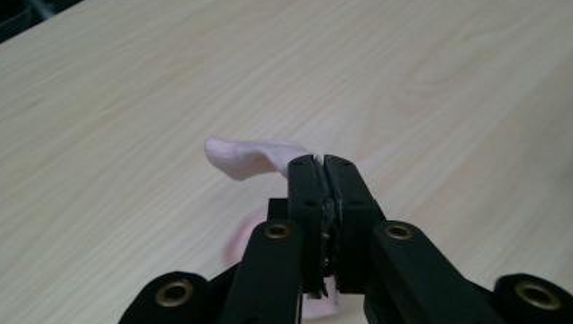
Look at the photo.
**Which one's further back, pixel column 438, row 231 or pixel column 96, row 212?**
Pixel column 96, row 212

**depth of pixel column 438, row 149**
233mm

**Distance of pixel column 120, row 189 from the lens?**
244mm

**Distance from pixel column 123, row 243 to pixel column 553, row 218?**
288mm

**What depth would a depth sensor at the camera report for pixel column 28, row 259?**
222mm

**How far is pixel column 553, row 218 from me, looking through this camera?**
200mm

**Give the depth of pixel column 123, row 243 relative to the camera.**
220mm

